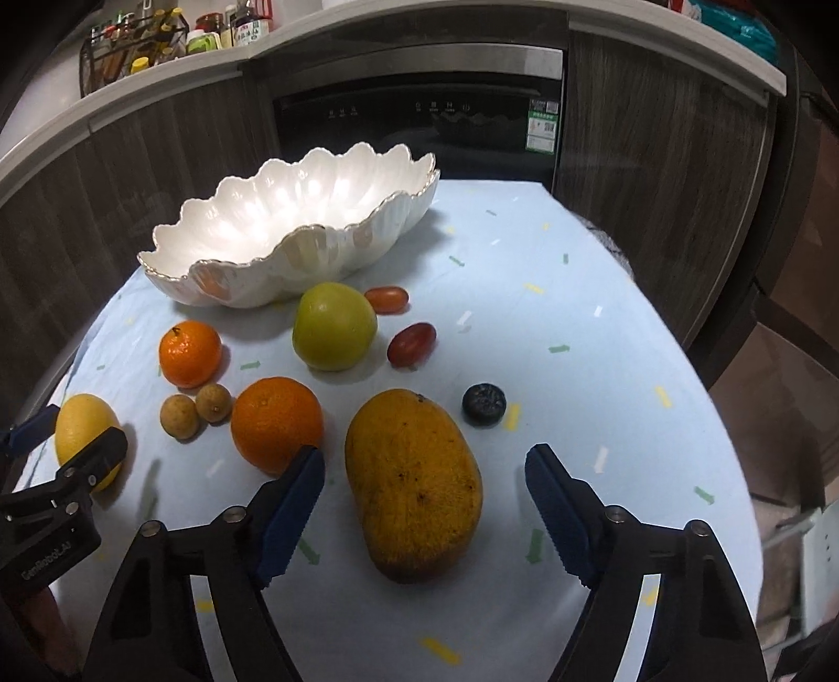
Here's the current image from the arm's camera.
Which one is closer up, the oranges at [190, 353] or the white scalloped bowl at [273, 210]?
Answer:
The oranges.
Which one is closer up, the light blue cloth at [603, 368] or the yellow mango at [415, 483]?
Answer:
The yellow mango.
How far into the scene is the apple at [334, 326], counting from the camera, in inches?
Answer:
6.1 inches.
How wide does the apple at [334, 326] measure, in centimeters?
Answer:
4.5 centimeters.
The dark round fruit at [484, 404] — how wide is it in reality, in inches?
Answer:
0.8 inches.
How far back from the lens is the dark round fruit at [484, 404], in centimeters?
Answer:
14.7 centimeters.
